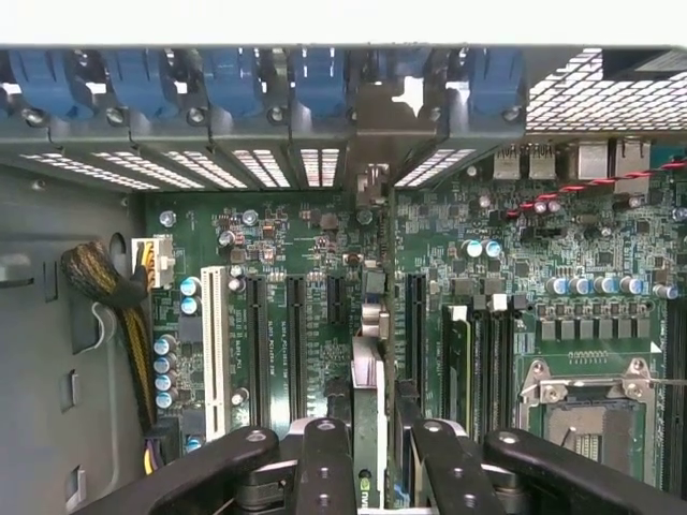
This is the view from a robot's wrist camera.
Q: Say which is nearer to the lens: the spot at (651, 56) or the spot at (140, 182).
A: the spot at (651, 56)
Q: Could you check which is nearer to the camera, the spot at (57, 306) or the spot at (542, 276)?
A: the spot at (57, 306)
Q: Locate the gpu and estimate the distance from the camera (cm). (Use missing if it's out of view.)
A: (368, 392), 13.5 cm
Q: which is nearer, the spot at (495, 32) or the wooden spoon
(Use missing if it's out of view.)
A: missing
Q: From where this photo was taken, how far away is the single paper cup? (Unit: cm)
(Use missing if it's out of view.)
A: missing
